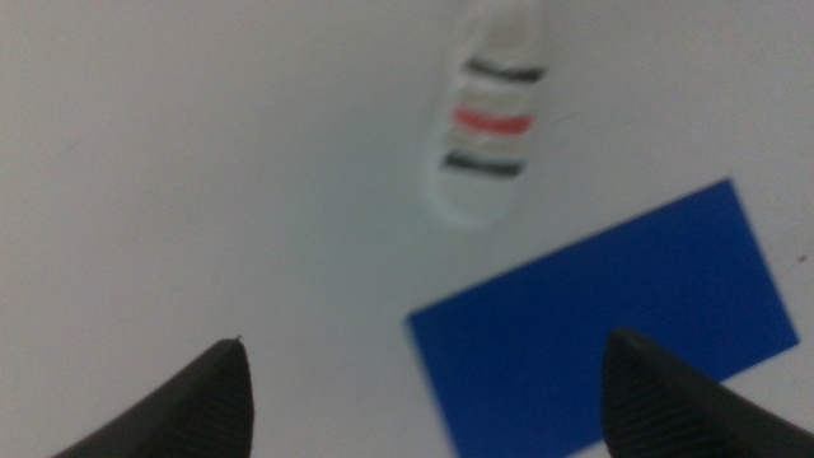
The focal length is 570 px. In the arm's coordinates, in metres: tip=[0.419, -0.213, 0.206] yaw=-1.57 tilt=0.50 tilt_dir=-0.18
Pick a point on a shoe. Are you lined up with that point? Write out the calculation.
Shoe: at (490, 121)
Going straight down, the gripper lands at: (388, 324)
Error right in the image ≈ 0.059 m
Error up in the image ≈ 0.105 m
Image right, in the arm's axes = (cos(yaw), sin(yaw)) = (cos(-1.57), sin(-1.57)) = (0.001, -1.000)
Image up, in the arm's axes = (-sin(yaw), cos(yaw)) = (1.000, 0.001)
Move = error right × image right + error up × image up = 0.059 × (0.001, -1.000) + 0.105 × (1.000, 0.001) = (0.105, -0.059) m
Goal = tip + move = (0.419, -0.213) + (0.105, -0.059) = (0.524, -0.272) m
Distance to move = √(0.105² + (-0.059)²) = 0.120 m
Lined up (within 0.02 m)? 0.120 ≥ 0.02, so no
